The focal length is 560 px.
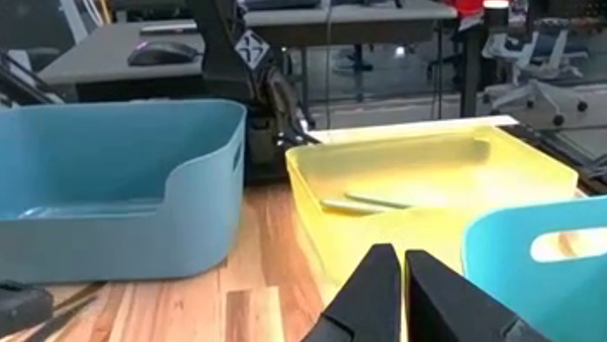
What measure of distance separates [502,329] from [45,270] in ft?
1.67

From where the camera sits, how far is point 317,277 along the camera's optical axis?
0.51 meters

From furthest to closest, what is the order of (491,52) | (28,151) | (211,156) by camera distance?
(491,52) → (28,151) → (211,156)

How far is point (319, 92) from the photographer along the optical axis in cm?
383.6

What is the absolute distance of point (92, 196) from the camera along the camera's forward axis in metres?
0.66

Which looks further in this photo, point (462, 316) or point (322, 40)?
point (322, 40)

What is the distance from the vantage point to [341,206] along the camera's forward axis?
621mm

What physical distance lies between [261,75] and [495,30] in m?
1.92

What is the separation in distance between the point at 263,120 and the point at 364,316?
2.023 ft

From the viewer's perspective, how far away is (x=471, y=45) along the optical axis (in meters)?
2.73

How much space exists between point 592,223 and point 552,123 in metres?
3.26

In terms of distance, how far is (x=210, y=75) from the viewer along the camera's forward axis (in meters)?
0.64

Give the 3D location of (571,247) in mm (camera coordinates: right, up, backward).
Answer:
(186, -54, -373)

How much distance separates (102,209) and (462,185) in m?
0.41

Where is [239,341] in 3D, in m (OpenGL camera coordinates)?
(-0.048, -0.130, -0.436)

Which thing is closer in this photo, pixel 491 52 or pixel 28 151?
pixel 28 151

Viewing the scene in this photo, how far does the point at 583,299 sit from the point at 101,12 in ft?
9.00

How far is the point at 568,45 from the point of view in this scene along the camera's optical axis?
3.47m

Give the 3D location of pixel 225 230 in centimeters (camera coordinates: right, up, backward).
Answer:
(-7.0, -5.5, -52.5)

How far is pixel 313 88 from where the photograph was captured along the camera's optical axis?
12.684ft

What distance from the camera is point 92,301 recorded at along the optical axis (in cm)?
49.7

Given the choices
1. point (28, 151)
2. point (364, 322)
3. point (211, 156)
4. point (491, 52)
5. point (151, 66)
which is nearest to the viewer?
point (364, 322)

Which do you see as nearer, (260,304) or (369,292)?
(369,292)
